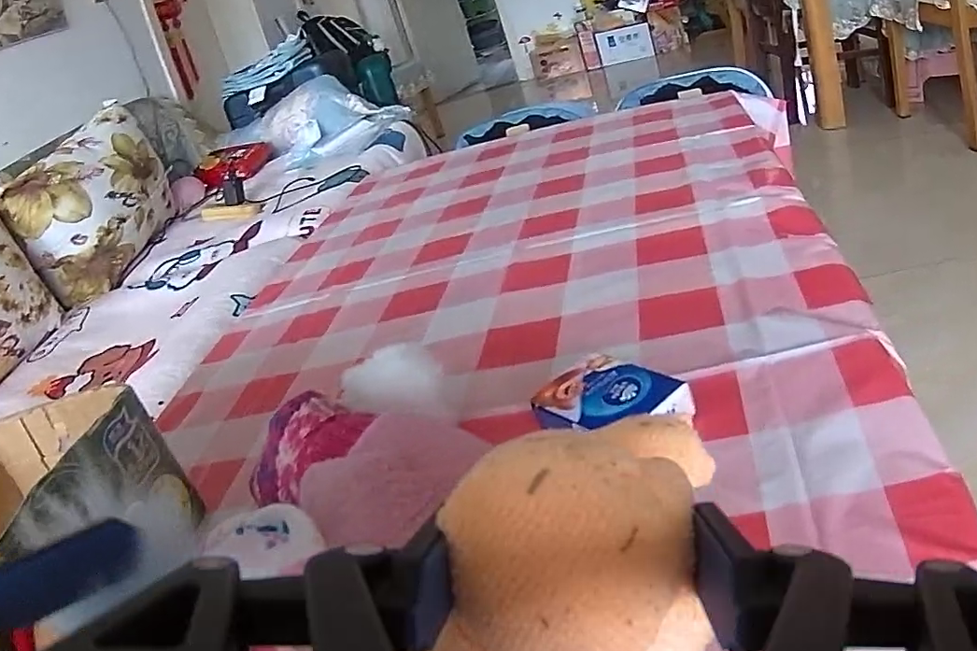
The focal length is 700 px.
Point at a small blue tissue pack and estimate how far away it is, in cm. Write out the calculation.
Location: (598, 390)
Edge pixels: (531, 401), (679, 380)
Apparent span = sqrt((679 - 531)^2 + (401 - 380)^2) = 149 px
Actual span: about 7.4 cm
Depth = focal length * actual span / apparent span = 700 * 7.4 / 149 = 34.8 cm
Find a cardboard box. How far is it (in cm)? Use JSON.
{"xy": [43, 445], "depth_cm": 36.4}
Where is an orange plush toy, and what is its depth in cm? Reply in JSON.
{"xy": [567, 529], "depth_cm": 11.0}
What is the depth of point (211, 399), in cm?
49.4
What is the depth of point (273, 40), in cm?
244.2
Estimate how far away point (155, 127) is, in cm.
151.6
